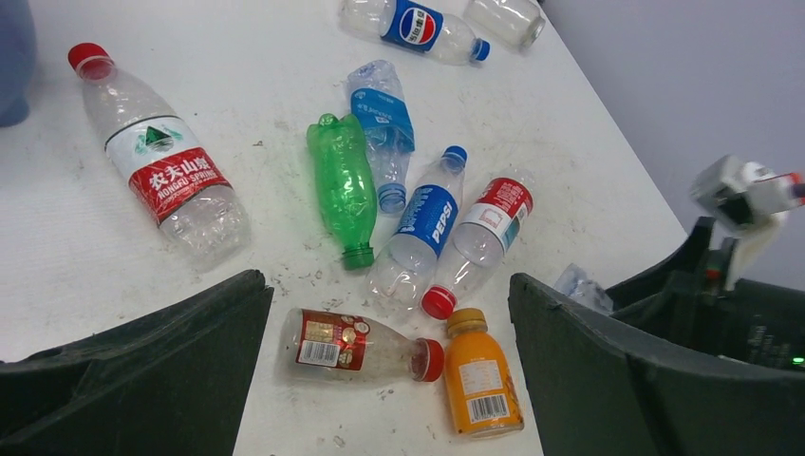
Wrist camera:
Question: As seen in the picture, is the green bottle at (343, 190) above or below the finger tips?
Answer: above

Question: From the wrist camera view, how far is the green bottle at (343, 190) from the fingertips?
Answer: 0.27 m

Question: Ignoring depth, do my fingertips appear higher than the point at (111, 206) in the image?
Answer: no

